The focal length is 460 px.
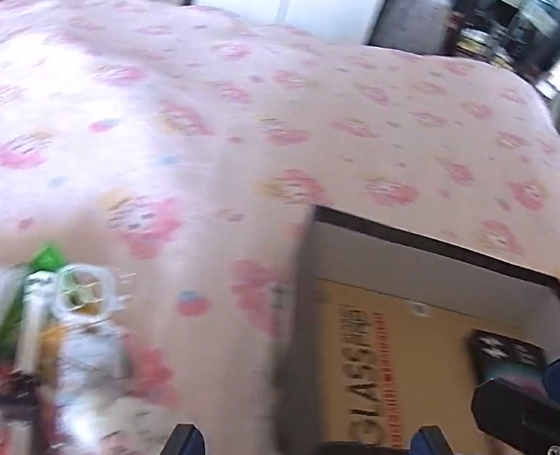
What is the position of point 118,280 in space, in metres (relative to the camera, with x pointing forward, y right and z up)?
(0.366, -0.134, -0.040)

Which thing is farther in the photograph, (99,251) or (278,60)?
(278,60)

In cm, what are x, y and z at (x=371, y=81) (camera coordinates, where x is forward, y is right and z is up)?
(99.4, 20.0, 33.6)

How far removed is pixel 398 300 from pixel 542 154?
0.637 metres

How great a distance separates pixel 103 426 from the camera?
24.0cm

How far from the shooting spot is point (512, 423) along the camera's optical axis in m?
0.108

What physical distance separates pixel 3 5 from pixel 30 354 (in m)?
1.032

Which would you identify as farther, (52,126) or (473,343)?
(52,126)

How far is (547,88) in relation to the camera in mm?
1334

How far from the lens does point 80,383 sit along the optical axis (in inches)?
10.40

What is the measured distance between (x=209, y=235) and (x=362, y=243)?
0.475 ft

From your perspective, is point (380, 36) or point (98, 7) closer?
point (98, 7)

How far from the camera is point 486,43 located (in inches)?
75.51

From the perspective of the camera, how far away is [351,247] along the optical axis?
41.9 centimetres

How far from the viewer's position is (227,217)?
472 millimetres

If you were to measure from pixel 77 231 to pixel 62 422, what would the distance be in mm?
197

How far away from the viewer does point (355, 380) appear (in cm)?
34.1

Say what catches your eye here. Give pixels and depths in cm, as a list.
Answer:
- dark open box [445, 254]: 42.0 cm
- yellow carton [382, 369]: 35.7 cm
- pink flowered bedspread [129, 109]: 57.8 cm
- black-framed card [6, 444]: 23.0 cm
- black packet [505, 358]: 37.9 cm
